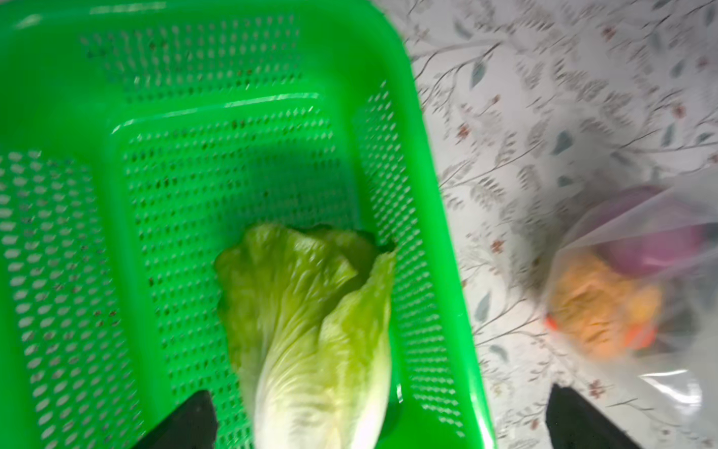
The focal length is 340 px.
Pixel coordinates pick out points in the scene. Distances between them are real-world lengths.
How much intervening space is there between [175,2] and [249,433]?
297 mm

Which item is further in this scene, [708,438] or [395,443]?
[708,438]

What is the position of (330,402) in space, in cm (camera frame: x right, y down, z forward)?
(-1.7, 10.3, 21.8)

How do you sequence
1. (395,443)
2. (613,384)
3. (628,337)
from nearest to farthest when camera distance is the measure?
(628,337) < (395,443) < (613,384)

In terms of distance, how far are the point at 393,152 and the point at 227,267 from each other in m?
0.14

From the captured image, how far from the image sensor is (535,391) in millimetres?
341

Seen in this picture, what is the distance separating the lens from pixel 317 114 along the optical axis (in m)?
0.31

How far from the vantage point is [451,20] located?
0.34 meters

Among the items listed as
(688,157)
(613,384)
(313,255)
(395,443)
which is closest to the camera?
(313,255)

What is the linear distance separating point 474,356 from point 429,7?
1.010ft

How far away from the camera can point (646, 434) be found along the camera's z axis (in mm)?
359

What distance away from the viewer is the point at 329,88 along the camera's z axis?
12.23 inches

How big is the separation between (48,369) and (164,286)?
8.4 centimetres

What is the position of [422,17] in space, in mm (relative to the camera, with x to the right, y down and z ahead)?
(64, -195, 334)

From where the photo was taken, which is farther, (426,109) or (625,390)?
(625,390)

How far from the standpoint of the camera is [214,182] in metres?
0.29

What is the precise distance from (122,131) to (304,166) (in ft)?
0.47

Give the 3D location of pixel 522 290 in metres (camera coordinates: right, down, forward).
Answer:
(0.168, 0.063, 0.342)

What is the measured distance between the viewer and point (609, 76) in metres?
0.37

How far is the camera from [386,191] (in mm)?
272

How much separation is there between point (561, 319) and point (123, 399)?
1.098 ft

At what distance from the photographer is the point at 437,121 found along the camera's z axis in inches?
13.13

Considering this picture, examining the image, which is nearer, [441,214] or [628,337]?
[441,214]
